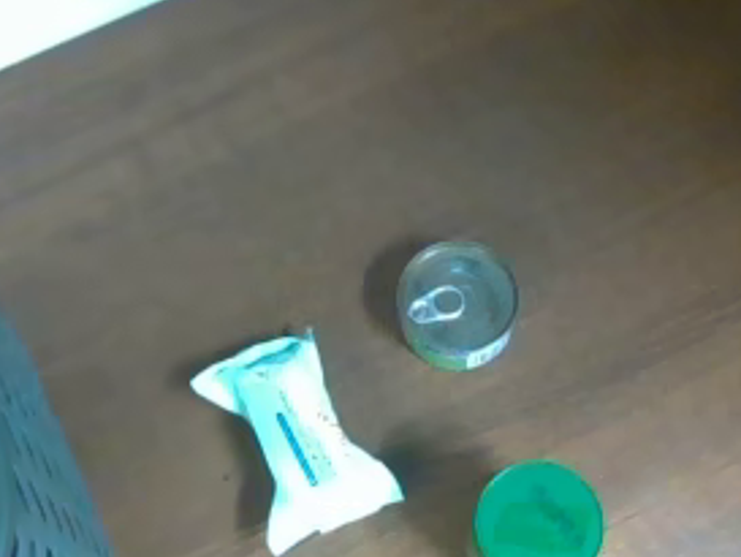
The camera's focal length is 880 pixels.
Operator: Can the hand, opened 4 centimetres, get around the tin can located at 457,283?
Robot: No
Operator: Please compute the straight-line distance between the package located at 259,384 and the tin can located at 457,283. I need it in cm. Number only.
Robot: 13.6
